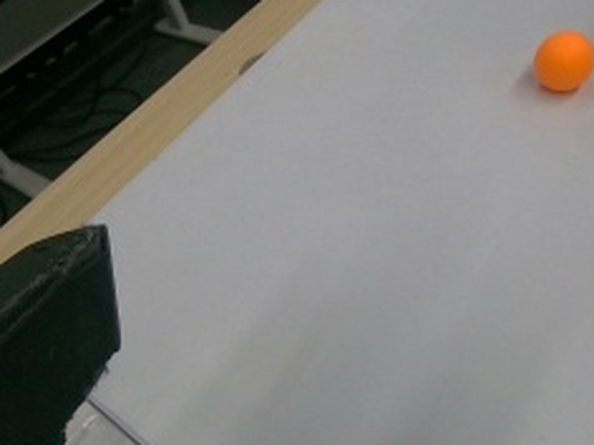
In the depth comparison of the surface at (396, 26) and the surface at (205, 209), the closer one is the surface at (205, 209).
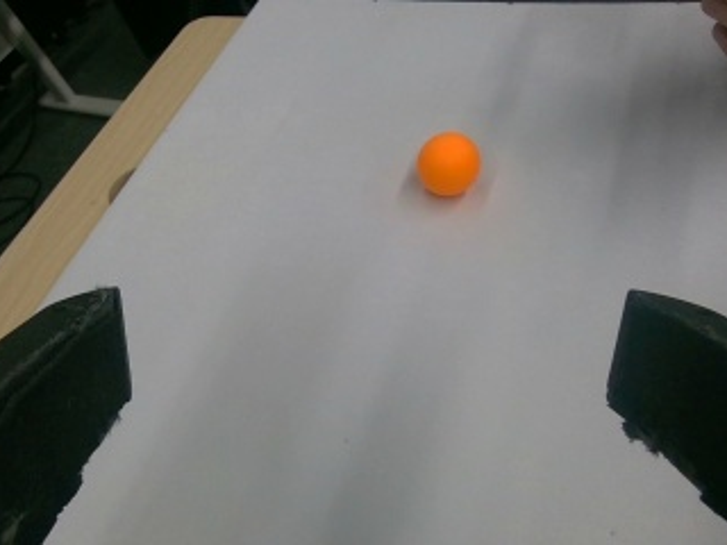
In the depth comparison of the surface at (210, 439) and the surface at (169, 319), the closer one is the surface at (210, 439).
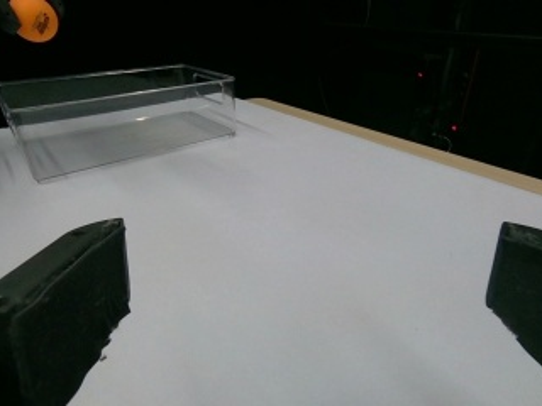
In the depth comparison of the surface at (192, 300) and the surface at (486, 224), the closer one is the surface at (192, 300).
